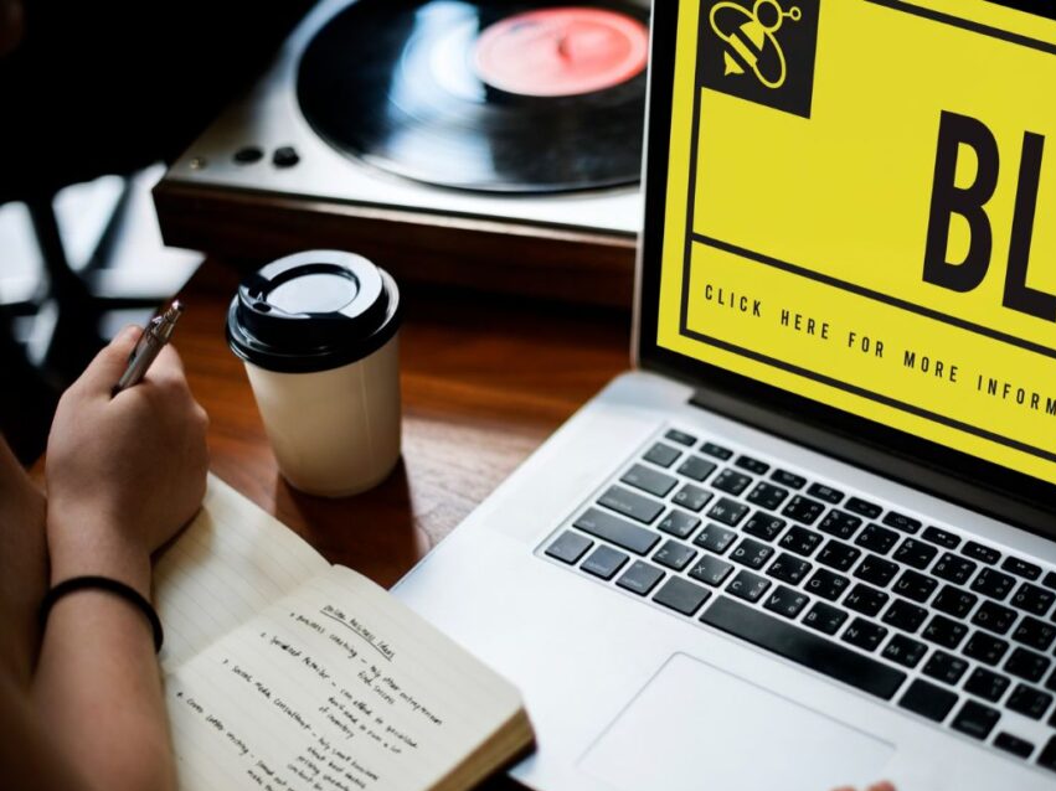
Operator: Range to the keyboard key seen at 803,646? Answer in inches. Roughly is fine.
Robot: It's roughly 37 in from the lens.
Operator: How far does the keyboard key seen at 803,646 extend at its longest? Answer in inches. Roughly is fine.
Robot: It's 3 in long.
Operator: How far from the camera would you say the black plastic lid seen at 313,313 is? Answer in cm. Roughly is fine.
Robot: The black plastic lid seen at 313,313 sits about 99 cm away.
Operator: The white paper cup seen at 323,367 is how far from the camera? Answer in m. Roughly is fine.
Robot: Its depth is about 0.99 m.
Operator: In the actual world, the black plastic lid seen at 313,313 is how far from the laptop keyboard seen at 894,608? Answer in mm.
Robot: approx 286 mm
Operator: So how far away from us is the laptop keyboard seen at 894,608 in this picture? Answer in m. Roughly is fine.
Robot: Roughly 0.95 m.
